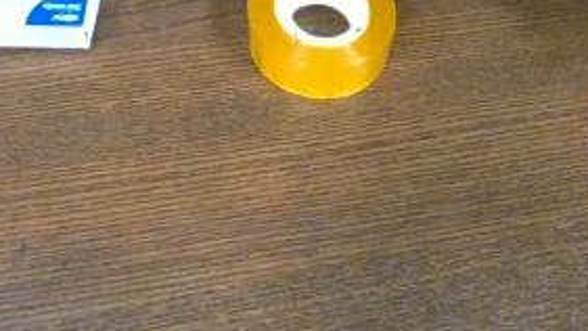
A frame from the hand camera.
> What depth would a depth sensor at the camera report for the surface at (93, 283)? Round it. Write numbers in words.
twenty-one centimetres
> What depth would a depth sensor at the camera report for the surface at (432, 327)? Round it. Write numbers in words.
twenty-one centimetres
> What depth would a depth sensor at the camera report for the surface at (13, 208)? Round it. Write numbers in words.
twenty-two centimetres
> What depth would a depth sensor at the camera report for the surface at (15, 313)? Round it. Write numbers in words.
twenty centimetres
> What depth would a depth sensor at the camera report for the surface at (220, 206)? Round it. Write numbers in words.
twenty-two centimetres
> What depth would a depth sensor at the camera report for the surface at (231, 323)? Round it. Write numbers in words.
twenty-one centimetres
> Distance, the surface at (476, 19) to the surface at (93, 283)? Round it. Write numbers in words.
seventeen centimetres
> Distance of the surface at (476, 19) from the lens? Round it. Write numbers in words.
twenty-six centimetres
